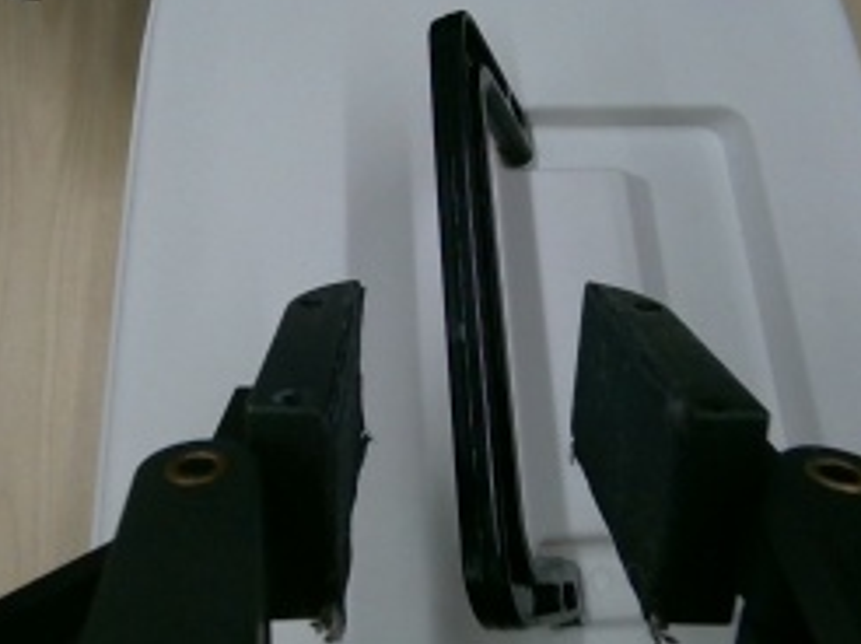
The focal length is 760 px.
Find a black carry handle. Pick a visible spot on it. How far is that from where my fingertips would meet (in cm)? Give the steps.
Where the fingertips would meet: pixel (453, 345), depth ≈ 11.2 cm
Black carry handle: pixel (523, 586), depth ≈ 10.9 cm
Forward = object depth − fingertip depth = 10.9 − 11.2 = -0.3 cm
Right of the fingertips ≈ 1.0 cm
Down from the fingertips ≈ 3.4 cm
Total distance = √(forward² + right² + down²) = √((-0.3)² + 1.0² + 3.4²) = 3.6 cm
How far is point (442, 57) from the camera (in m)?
0.140
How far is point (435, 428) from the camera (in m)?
0.147
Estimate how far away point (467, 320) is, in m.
0.117
